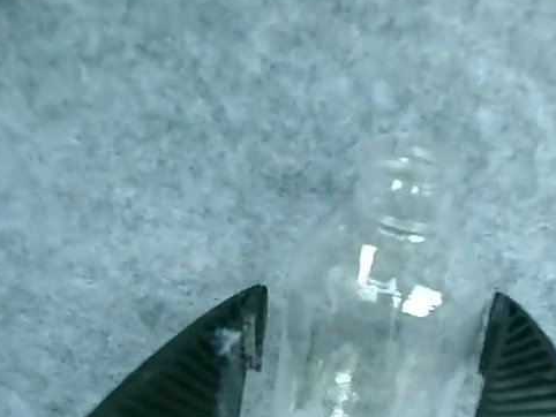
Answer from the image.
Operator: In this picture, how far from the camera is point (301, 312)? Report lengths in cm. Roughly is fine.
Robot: 13 cm.
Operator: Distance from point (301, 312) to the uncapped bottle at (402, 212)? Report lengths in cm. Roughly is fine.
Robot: 4 cm.
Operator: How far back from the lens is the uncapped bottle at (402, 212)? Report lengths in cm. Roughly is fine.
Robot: 12 cm.
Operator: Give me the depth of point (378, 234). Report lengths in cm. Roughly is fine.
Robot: 12 cm.
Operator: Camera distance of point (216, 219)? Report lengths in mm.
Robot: 133 mm.
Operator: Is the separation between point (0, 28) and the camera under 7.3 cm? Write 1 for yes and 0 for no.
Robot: 0
